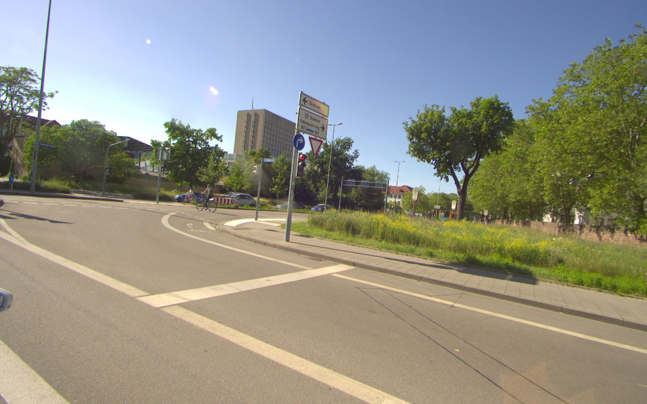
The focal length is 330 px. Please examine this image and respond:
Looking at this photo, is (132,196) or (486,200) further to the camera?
(486,200)

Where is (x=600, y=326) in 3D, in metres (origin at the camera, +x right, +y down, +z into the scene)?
(5.28, 2.14, 6.37)

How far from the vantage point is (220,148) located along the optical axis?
5561cm

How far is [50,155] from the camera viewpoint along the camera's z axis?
120ft

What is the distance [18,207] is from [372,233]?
46.8 feet

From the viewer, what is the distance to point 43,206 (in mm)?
14310

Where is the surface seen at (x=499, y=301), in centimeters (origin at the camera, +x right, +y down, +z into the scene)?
(390, 195, 743)

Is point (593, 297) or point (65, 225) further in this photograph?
point (65, 225)

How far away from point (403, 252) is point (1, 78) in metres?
66.9

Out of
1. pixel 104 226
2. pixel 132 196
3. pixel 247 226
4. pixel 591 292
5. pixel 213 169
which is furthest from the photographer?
pixel 213 169

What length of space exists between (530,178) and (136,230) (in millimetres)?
38669

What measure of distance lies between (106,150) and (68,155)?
3625mm

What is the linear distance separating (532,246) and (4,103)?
70.7 meters

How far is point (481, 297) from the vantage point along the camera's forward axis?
760 centimetres

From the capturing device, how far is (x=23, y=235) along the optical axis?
7.89m

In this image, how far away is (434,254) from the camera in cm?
1182

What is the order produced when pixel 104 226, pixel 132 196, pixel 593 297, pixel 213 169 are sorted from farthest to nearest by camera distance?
pixel 213 169 > pixel 132 196 > pixel 104 226 > pixel 593 297

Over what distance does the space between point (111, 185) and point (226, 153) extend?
697 inches

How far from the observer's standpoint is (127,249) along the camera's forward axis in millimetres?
7881

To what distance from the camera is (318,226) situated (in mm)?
16167

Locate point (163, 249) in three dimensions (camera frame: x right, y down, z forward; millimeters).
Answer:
(-4100, 951, 8454)

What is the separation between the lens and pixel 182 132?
167 feet

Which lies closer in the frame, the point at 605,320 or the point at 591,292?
the point at 605,320
